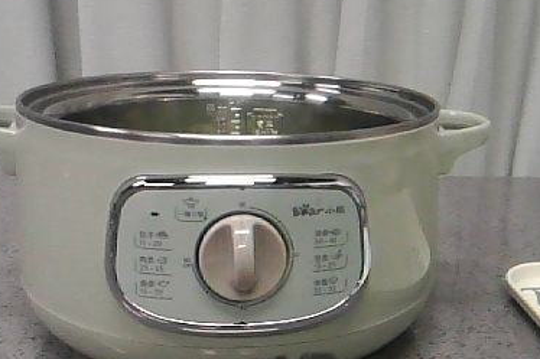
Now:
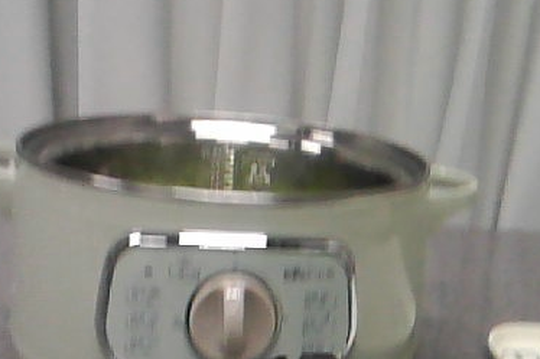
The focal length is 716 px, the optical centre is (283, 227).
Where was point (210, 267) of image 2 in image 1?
[217, 206]
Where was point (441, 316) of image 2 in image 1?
[457, 258]
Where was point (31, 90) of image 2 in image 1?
[34, 57]
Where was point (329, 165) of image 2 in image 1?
[336, 111]
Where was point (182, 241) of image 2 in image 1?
[188, 181]
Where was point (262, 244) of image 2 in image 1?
[269, 181]
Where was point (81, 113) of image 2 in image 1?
[85, 78]
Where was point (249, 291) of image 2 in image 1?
[258, 229]
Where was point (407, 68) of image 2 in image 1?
[414, 15]
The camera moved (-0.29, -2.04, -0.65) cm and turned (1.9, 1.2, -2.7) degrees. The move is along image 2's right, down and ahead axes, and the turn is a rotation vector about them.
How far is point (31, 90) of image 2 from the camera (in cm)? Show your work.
Same point in image 1: (34, 57)
Lens distortion: small
Corrected for the turn = (34, 57) rotated by (-1.9, -1.2, 2.7) degrees = (27, 69)
Shift in y = 69 - 90 = -21 px
Pixels from centre = 69 - 227 = -158 px
Depth = (focal length × move down - pixels from centre × move ahead) / shift = (716 × (-2.04) - (-158) × (-0.65)) / (-21) = (-1460.64 - 102.7) / (-21) = -1563.34 / (-21) = 74.4 cm
